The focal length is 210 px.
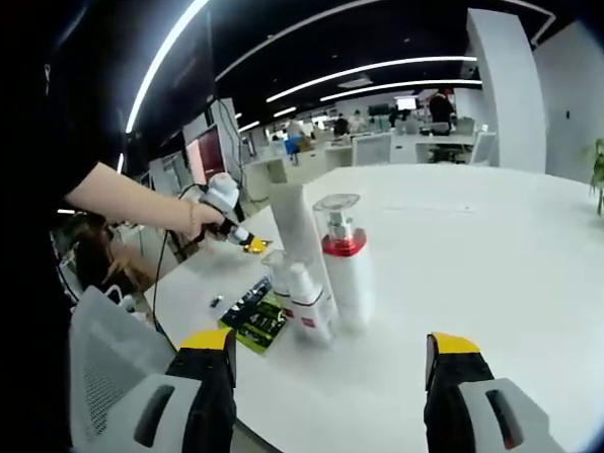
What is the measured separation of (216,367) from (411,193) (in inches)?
27.34

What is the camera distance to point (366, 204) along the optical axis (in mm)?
616

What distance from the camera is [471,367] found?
0.167 feet

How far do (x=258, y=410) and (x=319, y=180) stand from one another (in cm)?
100.6

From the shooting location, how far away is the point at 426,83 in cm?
375.7

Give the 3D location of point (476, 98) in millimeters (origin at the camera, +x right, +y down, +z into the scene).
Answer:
(4267, -3344, 3249)

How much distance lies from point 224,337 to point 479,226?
50.4cm

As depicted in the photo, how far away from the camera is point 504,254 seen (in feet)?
0.819

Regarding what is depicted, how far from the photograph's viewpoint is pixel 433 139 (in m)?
2.130

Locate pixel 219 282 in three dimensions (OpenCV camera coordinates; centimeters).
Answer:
(-18.5, 12.1, 43.5)

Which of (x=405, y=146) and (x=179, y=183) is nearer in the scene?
(x=405, y=146)

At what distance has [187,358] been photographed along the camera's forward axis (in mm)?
72

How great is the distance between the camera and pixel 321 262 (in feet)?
0.707

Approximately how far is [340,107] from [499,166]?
4.361 m

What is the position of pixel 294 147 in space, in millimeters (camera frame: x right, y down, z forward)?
(-128, -1171, 3007)

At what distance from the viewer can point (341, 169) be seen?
1200 millimetres

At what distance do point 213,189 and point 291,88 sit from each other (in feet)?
17.037

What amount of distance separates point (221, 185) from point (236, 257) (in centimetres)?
19.6

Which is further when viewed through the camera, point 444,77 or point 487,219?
point 444,77

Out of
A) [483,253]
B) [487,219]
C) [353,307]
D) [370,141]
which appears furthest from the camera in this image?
[370,141]

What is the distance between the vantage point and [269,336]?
0.265m

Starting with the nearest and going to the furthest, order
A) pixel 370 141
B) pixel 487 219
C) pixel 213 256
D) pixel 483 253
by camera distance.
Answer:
1. pixel 483 253
2. pixel 487 219
3. pixel 213 256
4. pixel 370 141

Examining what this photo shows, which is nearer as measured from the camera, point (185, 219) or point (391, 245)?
point (185, 219)
